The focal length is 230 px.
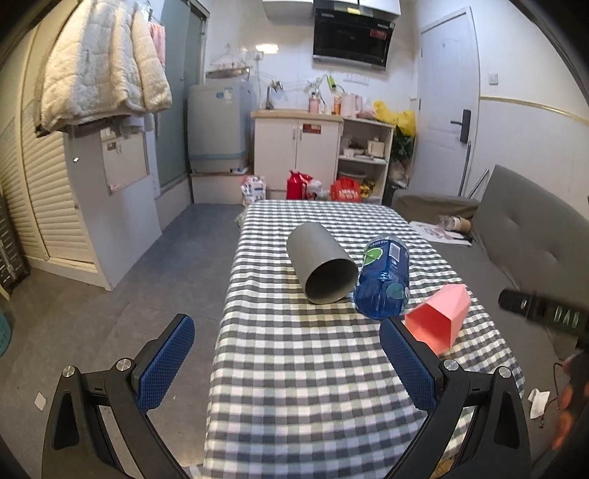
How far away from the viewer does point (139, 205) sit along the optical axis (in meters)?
1.153

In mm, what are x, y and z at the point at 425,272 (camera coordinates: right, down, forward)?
(243, 36, 344)

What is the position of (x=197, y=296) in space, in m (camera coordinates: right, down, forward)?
(-0.425, 0.207, 0.997)

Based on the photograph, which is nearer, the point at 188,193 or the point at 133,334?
the point at 133,334

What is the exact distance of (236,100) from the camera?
1.464 metres

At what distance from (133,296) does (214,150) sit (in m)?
1.334

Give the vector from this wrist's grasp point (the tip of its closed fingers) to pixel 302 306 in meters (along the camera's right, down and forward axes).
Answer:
(0.020, 0.034, 0.150)

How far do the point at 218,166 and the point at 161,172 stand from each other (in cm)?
52.7

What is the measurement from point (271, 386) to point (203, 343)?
2.309 feet

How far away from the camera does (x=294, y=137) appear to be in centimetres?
171.3

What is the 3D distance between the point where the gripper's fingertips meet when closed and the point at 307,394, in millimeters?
112

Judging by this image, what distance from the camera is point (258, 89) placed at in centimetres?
179.5

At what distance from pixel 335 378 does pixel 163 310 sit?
3.066ft

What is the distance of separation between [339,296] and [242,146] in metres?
1.786

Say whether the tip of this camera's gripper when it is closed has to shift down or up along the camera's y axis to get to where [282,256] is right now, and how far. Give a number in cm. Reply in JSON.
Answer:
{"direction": "up", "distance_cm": 2.7}

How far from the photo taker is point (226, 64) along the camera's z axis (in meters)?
1.635

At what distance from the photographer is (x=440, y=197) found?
3.190ft

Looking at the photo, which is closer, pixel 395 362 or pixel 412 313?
pixel 395 362

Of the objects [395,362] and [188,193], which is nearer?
[395,362]

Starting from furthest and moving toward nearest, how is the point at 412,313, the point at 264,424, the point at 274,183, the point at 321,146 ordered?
the point at 274,183
the point at 321,146
the point at 412,313
the point at 264,424

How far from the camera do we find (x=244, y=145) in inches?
69.53

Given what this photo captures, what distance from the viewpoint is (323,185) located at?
190.9 cm

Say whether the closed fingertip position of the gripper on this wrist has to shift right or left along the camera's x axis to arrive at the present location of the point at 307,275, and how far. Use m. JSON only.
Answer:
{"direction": "right", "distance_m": 0.023}

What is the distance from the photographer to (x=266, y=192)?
1961mm

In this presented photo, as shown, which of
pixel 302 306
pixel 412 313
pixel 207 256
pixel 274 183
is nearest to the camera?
pixel 412 313

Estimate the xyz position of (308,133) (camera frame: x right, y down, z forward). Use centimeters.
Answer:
(17.5, -97.8, 169.1)

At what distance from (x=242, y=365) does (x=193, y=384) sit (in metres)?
0.605
